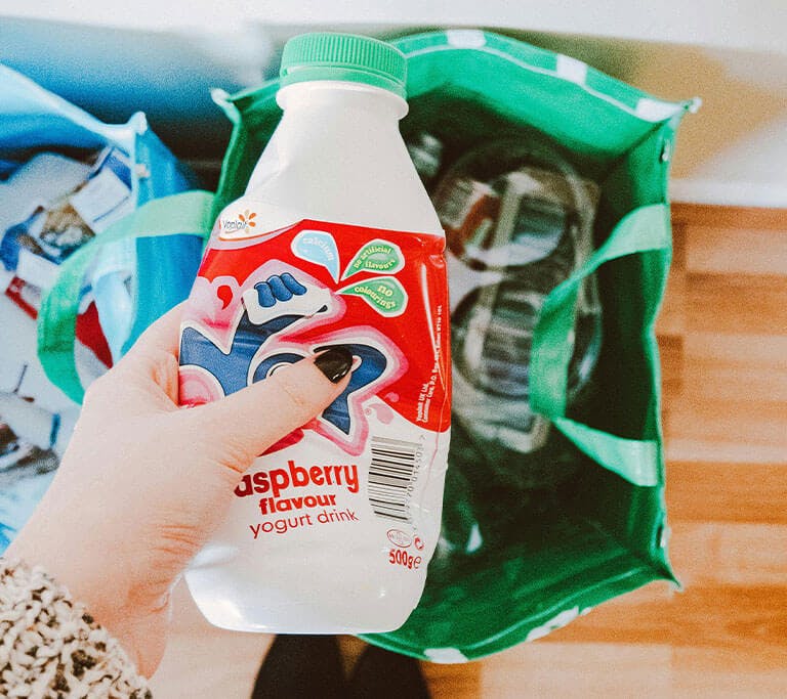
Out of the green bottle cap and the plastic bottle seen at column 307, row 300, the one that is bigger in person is the plastic bottle.
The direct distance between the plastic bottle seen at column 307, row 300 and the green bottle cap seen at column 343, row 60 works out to 7.4 centimeters.
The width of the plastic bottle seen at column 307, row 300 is 8.2 centimeters.
